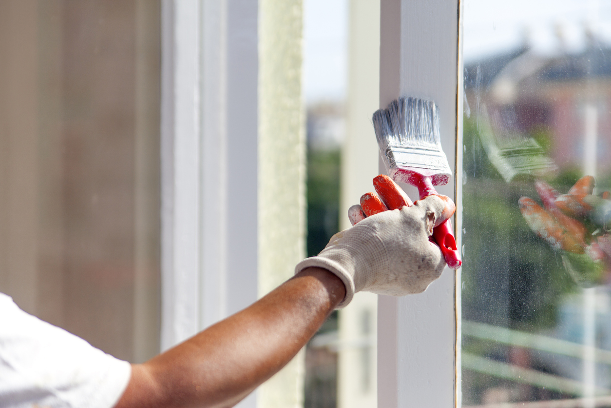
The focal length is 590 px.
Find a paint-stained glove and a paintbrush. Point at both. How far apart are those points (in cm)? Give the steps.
Paint-stained glove: at (387, 248), depth ≈ 59.1 cm
Paintbrush: at (416, 156), depth ≈ 64.8 cm
Offset in the image plane ≈ 10.4 cm
Depth offset = 64.8 - 59.1 = 5.7 cm
Distance = √(offset in the image plane² + depth offset²) = √(10.4² + 5.7²) = 11.9 cm
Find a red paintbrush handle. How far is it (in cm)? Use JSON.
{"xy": [441, 229], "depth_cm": 63.1}
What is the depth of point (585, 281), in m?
0.578
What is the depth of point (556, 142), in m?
0.598
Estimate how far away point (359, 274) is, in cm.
58.2
